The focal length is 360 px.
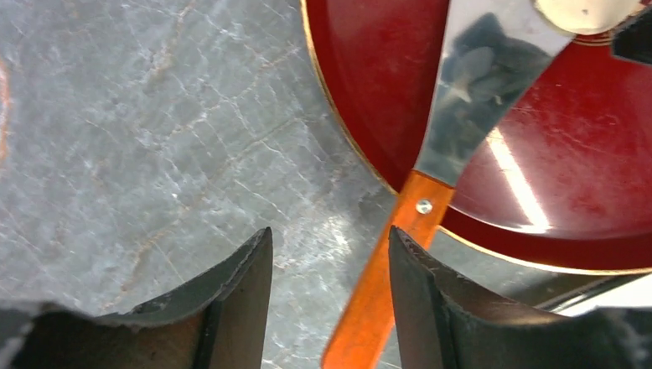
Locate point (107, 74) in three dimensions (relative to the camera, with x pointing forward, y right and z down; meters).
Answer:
(0.227, -0.134, -0.068)

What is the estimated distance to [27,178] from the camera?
24.9 centimetres

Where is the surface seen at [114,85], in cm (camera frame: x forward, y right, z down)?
(22.8, -13.0, -6.1)

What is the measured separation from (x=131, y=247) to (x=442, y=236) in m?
0.21

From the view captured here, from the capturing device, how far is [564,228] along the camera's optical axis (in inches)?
7.93

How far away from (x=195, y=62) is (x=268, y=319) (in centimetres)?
17.0

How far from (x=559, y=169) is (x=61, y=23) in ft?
1.00

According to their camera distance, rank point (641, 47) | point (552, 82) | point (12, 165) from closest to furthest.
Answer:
point (641, 47) < point (552, 82) < point (12, 165)

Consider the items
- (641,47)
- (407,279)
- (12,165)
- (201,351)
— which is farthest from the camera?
(12,165)

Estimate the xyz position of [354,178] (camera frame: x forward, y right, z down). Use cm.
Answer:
(21.8, 1.7, -0.4)

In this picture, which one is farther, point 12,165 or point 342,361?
point 12,165

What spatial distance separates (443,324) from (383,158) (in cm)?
13.5

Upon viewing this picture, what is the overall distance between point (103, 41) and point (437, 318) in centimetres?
24.4

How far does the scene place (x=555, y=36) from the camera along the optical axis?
17.8 cm

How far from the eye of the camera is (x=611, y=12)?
0.558ft

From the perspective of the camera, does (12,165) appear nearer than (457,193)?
No

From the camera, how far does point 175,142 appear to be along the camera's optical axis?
0.23 meters

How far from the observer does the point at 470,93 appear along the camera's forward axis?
0.590 feet

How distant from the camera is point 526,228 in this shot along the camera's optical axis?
20.4 centimetres

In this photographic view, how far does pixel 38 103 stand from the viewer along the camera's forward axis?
23.7 centimetres

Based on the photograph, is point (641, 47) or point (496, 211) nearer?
point (641, 47)

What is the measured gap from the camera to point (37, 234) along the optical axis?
257mm

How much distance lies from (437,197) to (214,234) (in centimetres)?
14.3
